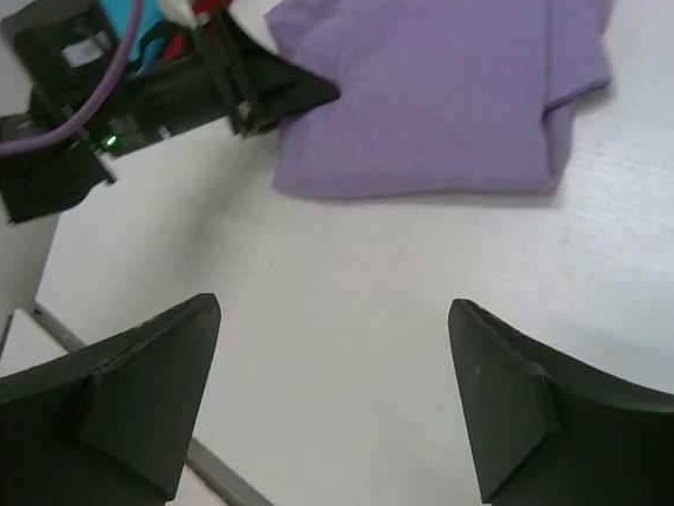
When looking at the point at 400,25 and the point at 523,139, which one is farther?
the point at 400,25

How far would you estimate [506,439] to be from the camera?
10.0 centimetres

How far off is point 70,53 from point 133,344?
1.018 ft

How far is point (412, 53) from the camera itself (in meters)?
0.398

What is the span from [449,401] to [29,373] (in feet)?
0.968

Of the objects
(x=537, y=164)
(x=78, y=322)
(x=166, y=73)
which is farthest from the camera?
(x=78, y=322)

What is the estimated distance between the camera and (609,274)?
11.32 inches

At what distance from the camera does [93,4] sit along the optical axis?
0.318 meters

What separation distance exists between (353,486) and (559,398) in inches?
13.27

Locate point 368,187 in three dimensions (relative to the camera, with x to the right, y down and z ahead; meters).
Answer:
(0.027, -0.056, 0.397)

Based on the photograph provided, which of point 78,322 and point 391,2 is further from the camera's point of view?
point 78,322

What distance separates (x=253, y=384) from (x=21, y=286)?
0.525 metres

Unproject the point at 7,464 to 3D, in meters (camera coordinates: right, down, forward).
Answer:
(-0.045, 0.029, 0.063)

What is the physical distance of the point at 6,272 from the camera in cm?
72.2

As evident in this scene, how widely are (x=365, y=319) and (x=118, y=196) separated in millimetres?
433

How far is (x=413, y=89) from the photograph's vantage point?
392 millimetres

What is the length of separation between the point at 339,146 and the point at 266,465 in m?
0.300

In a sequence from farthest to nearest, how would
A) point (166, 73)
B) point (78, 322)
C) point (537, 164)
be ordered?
point (78, 322) → point (166, 73) → point (537, 164)

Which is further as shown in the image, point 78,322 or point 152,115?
point 78,322

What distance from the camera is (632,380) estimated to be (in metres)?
0.272

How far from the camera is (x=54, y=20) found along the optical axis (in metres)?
0.311

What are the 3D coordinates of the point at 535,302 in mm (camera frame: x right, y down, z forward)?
(137, 34, 310)

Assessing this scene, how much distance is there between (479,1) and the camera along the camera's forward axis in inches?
14.51
